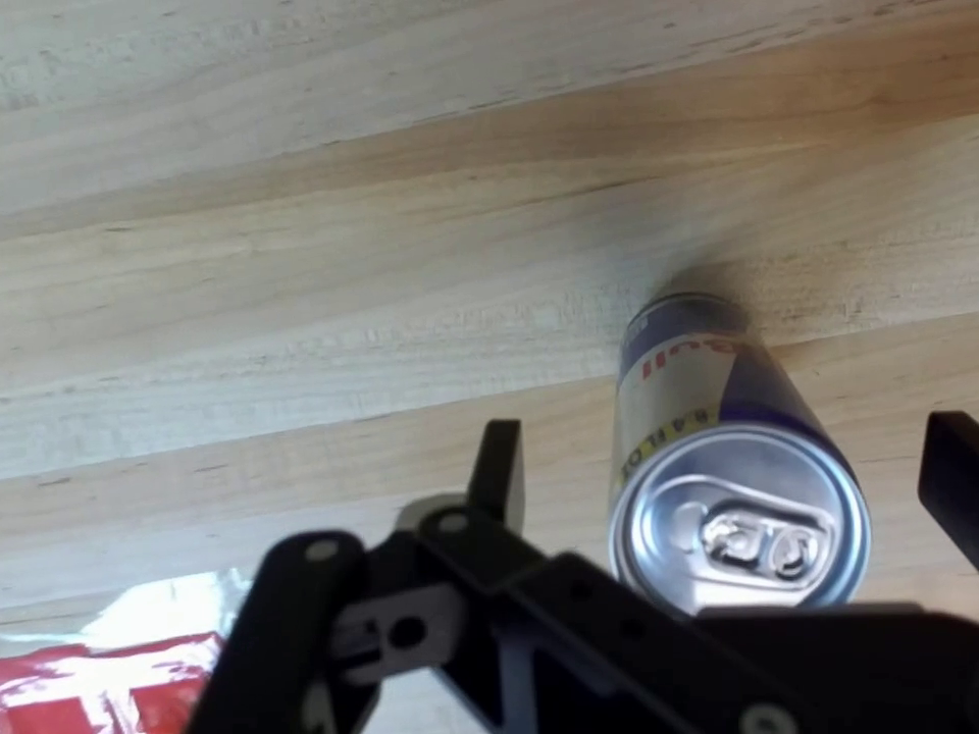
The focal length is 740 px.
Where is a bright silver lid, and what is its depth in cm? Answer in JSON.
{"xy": [740, 521], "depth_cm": 14.6}
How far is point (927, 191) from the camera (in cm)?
25.6
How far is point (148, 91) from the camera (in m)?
0.263
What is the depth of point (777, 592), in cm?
14.9
